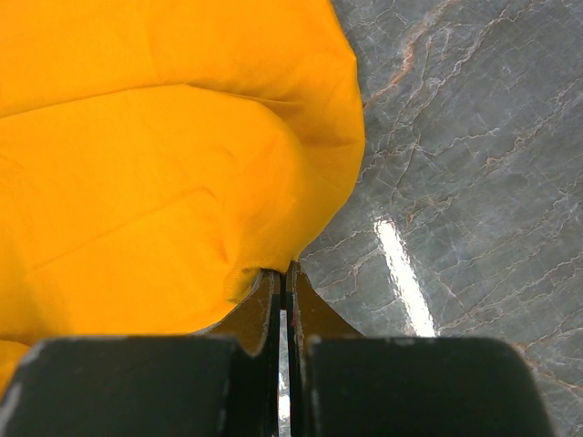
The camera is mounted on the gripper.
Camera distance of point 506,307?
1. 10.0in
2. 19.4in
1
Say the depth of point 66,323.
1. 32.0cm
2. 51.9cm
1
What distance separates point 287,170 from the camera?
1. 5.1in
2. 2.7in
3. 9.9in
3
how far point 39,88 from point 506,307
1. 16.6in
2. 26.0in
1
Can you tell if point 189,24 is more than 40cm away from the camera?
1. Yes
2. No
2
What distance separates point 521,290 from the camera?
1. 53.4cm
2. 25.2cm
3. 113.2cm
2
